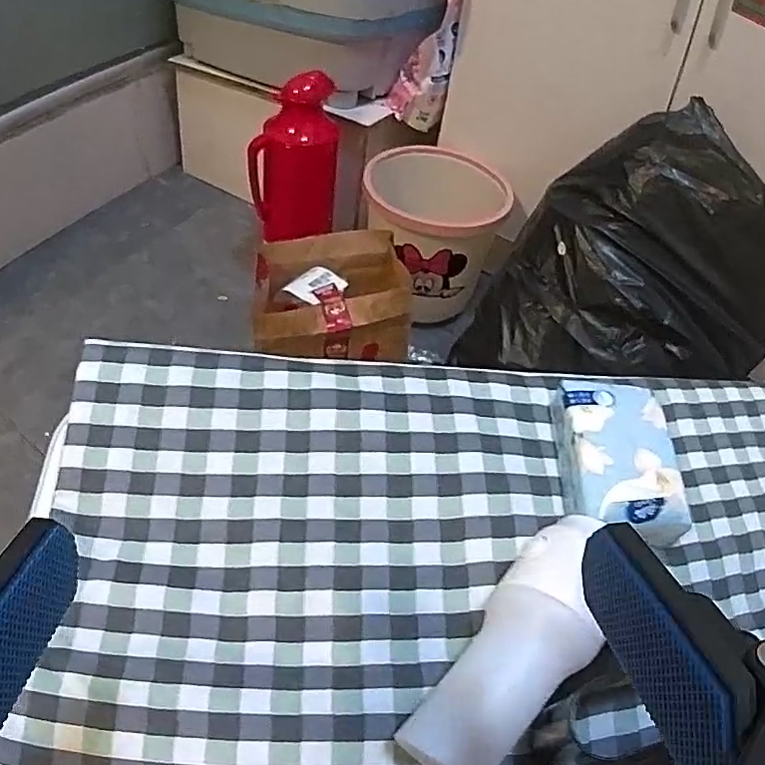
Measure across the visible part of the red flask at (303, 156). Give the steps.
Physical span ≈ 13.8 cm
Opposite edges: (247, 156), (336, 156)
Span in the image = 336 − 247 = 89 px
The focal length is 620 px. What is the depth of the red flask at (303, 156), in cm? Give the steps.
Distance = focal length × physical span ÷ span in the image = 620 × 13.8 ÷ 89 = 96.1 cm
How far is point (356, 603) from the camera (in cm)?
20.8
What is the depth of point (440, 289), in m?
0.955
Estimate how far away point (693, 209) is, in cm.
67.2
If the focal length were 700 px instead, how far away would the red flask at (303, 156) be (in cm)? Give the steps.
Distance = focal length × physical span ÷ span in the image = 700 × 13.8 ÷ 89 = 108.5 cm
